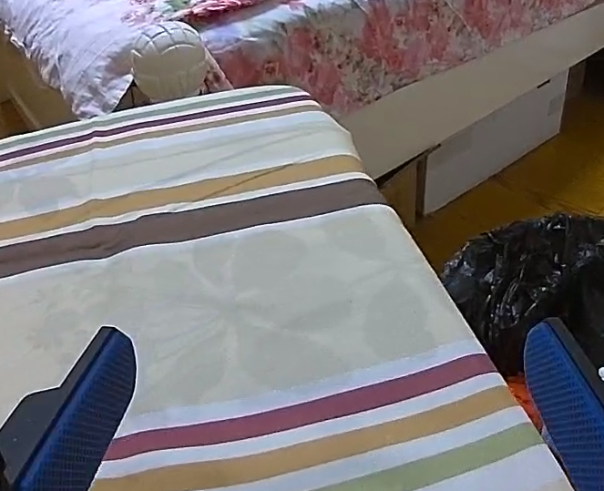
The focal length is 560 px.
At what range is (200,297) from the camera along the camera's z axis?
0.278 meters

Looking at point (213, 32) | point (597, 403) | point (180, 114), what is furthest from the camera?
point (213, 32)

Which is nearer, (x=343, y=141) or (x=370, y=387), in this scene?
(x=370, y=387)

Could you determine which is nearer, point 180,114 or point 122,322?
point 122,322

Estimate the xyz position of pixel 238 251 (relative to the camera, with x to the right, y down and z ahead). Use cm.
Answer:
(-3.5, 0.4, 30.5)

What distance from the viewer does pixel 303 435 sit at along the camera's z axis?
21.5cm

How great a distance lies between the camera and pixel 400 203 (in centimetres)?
118.8

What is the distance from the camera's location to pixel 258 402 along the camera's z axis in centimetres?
22.9

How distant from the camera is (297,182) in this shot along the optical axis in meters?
0.354

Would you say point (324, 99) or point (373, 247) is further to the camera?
point (324, 99)

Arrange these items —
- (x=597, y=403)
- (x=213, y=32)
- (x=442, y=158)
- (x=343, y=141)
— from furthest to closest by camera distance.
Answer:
(x=442, y=158) → (x=213, y=32) → (x=343, y=141) → (x=597, y=403)

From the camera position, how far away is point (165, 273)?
11.53 inches

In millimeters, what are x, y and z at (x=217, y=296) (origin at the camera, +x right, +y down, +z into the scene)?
(-43, 26, 279)

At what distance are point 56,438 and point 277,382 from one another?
16.3 cm

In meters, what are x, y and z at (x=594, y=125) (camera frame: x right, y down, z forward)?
(0.938, -0.369, 1.588)

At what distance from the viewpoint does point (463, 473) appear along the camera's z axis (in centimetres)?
19.7

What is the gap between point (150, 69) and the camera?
600 millimetres

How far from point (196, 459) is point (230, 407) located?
28 millimetres

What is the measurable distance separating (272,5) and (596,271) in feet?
1.826

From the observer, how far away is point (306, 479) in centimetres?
20.0

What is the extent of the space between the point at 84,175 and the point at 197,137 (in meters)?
0.090

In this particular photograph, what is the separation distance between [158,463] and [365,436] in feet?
0.272

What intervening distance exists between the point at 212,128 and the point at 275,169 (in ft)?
0.271
